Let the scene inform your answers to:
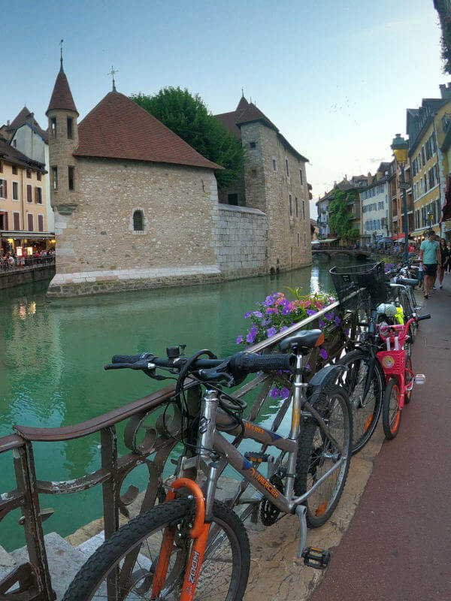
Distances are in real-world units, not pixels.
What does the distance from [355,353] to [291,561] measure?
1.30m

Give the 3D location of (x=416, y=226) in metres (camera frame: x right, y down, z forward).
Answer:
(15.24, -5.90, 38.62)

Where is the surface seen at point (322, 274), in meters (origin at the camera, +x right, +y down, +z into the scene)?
(6.67, -1.79, 33.50)

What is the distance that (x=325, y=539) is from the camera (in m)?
2.22

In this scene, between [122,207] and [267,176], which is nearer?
[122,207]

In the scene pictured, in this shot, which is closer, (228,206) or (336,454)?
(336,454)

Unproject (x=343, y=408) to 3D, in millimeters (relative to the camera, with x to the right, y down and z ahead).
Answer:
(616, 561, 2521)

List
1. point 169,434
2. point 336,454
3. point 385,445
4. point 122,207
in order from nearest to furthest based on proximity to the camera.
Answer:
point 169,434
point 336,454
point 385,445
point 122,207

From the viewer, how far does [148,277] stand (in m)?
24.0

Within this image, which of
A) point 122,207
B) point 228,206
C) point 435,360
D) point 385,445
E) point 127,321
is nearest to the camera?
point 385,445

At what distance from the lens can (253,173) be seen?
32938mm

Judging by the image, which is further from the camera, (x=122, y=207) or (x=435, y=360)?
(x=122, y=207)

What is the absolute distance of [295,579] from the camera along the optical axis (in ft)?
6.33

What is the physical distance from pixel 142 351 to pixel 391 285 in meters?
6.29

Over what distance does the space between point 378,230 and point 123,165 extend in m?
46.8

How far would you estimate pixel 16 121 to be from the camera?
4912cm

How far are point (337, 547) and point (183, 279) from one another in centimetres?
2337

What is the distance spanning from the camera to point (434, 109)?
28953 mm

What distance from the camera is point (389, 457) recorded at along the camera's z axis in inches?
120

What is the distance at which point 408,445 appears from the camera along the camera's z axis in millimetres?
3242

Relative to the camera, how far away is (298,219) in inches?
1640

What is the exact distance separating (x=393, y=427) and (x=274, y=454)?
86 cm

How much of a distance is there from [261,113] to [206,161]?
9746 mm
